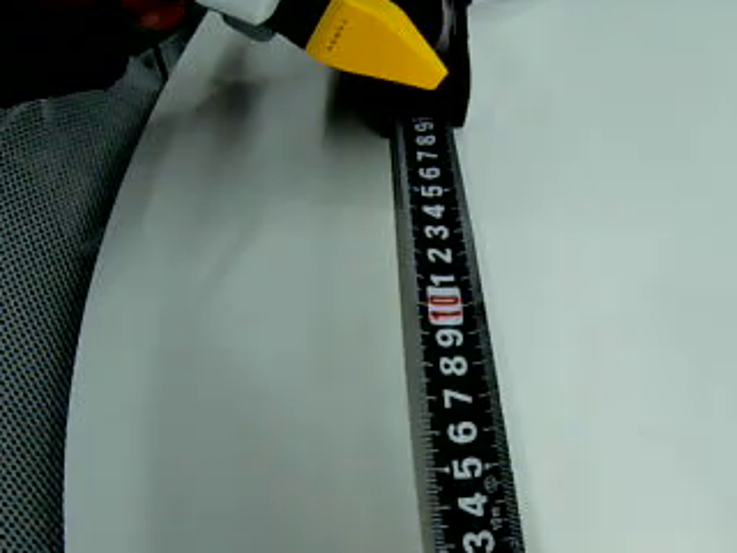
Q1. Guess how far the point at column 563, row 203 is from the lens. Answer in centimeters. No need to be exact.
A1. 17 centimeters

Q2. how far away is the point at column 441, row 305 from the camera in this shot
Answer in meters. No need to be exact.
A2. 0.15 meters

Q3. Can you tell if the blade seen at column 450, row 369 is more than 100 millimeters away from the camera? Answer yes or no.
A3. Yes

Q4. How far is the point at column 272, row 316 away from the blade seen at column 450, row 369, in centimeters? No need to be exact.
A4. 7 centimeters

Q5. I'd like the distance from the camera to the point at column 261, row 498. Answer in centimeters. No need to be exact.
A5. 14 centimeters

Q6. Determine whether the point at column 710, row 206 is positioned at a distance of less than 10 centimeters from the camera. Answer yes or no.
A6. No

